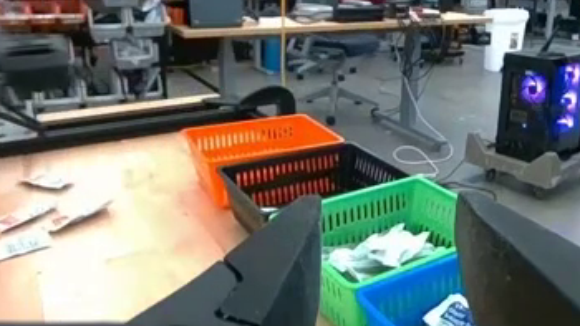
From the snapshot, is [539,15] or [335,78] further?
[539,15]

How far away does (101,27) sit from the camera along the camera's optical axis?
7.040 ft

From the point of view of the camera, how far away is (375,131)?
328.1cm

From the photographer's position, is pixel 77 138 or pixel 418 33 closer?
pixel 77 138

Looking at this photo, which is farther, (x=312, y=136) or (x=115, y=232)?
(x=312, y=136)

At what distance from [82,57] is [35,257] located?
6.411ft

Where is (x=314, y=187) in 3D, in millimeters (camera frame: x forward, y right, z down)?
(562, 26, 25)

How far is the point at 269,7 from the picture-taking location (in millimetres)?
3121

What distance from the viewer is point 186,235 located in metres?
0.499

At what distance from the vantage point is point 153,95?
2377mm

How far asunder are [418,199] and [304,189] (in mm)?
133

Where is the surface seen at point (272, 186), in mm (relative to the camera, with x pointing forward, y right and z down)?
(539, -16, 22)

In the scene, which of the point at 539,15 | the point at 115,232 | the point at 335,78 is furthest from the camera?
the point at 539,15

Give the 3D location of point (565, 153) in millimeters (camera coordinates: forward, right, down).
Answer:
(2464, 1319, -45)

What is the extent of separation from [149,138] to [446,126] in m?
2.803

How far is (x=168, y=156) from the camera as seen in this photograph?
69.3cm

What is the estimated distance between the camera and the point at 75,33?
2.211 metres

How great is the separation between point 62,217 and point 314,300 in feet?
1.618

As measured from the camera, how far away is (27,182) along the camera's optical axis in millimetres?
618

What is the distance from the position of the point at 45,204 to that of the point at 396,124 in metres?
2.825

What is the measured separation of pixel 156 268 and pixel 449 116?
3.316 meters

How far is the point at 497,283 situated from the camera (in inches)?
3.27

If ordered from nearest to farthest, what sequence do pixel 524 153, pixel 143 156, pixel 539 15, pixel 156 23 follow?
pixel 143 156
pixel 156 23
pixel 524 153
pixel 539 15
